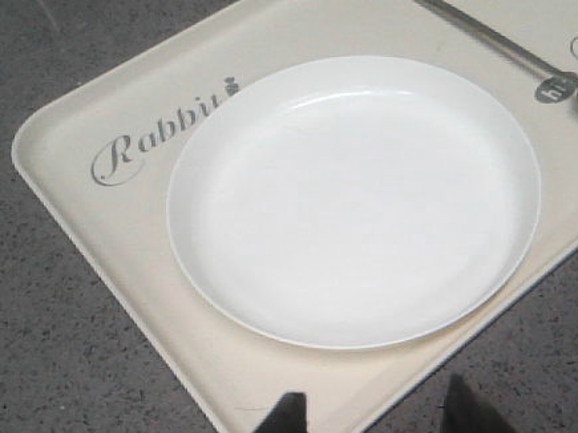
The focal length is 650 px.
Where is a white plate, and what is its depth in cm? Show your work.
Location: (354, 199)
Edge pixels: (168, 202), (538, 202)
Span in the image = 538 − 168 = 370 px
True span ≈ 18.2 cm
Depth = focal length × true span ÷ span in the image = 650 × 18.2 ÷ 370 = 32.0 cm
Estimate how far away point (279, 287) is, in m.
0.315
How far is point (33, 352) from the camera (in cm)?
30.7
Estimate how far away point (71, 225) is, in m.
0.339
